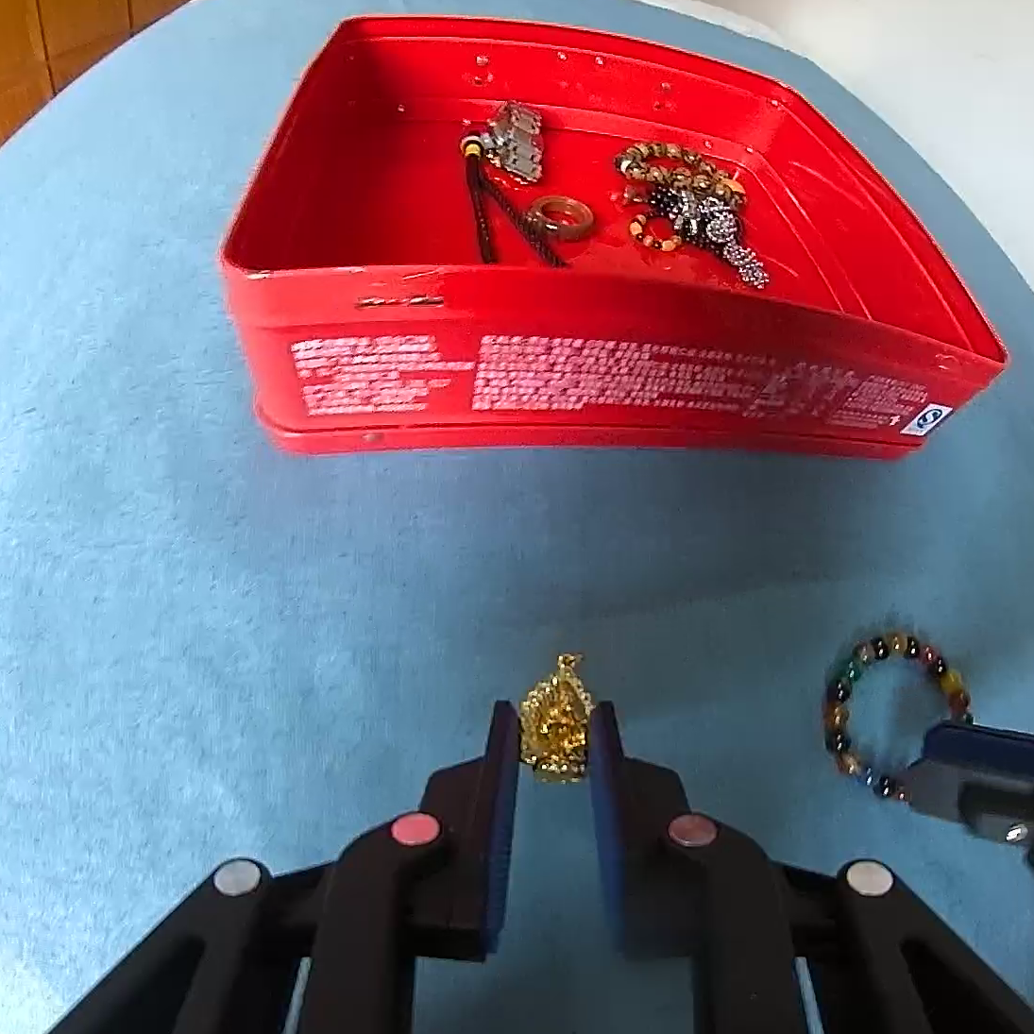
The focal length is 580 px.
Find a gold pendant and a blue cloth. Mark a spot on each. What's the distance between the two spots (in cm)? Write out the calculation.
Gold pendant: pixel (557, 709), depth: about 12.7 cm
Blue cloth: pixel (106, 645), depth: about 12.1 cm
Offset in the image plane: about 12.0 cm
Depth offset = 12.7 - 12.1 = 0.6 cm
Straight-line distance = sqrt(offset in the image plane^2 + depth offset^2) = sqrt(12.0^2 + 0.6^2) = 12.0 cm
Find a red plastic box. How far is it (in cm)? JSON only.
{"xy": [379, 333], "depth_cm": 11.5}
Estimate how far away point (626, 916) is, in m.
0.07
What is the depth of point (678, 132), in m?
0.26
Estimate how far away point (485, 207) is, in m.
0.21
